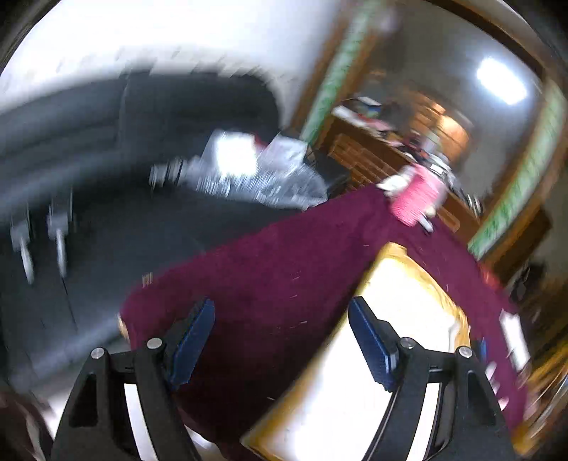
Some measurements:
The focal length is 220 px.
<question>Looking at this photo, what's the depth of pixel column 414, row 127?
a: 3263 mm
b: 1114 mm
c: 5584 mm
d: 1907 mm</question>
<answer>b</answer>
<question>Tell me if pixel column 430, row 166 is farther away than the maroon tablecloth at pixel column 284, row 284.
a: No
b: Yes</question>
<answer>b</answer>
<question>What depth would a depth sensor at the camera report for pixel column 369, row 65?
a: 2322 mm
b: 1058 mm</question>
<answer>b</answer>
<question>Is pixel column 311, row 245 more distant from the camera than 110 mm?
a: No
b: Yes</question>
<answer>b</answer>
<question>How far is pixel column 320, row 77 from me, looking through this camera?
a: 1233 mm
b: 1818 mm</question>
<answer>a</answer>
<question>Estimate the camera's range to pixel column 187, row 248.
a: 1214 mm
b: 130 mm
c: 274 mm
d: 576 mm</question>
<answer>d</answer>
